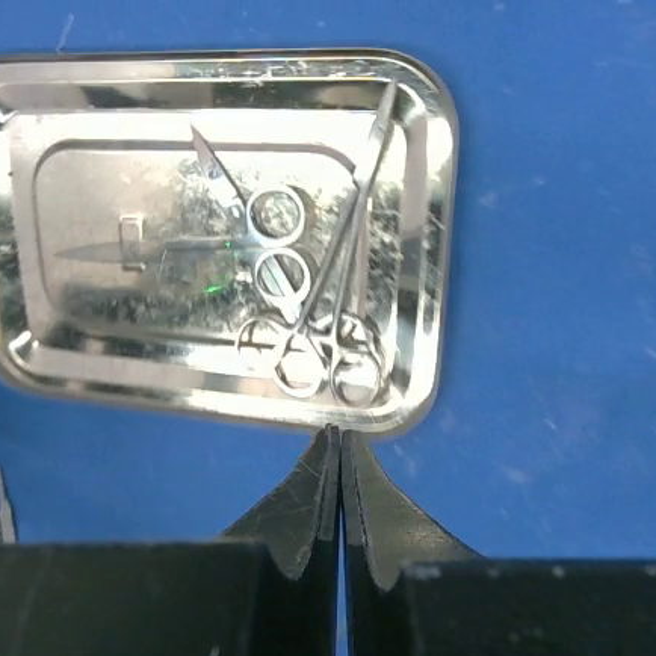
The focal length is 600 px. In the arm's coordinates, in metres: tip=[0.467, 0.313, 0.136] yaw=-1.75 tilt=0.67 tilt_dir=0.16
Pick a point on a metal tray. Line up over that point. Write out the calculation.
Metal tray: at (111, 265)
Where the gripper would land: (414, 343)
Error right in the picture ~ -0.153 m
Error up in the picture ~ 0.033 m
Picture right, in the arm's axes = (cos(yaw), sin(yaw)) = (cos(-1.75), sin(-1.75)) = (-0.178, -0.984)
Picture up, in the arm's axes = (-sin(yaw), cos(yaw)) = (0.984, -0.178)
Move = error right * picture right + error up * picture up = -0.153 * (-0.178, -0.984) + 0.033 * (0.984, -0.178) = (0.060, 0.145) m
Target = tip + move = (0.467, 0.313) + (0.060, 0.145) = (0.527, 0.458) m
Distance to move = sqrt(0.060**2 + 0.145**2) = 0.157 m
Lined up already (within 0.02 m)? 0.157 >= 0.02, so no
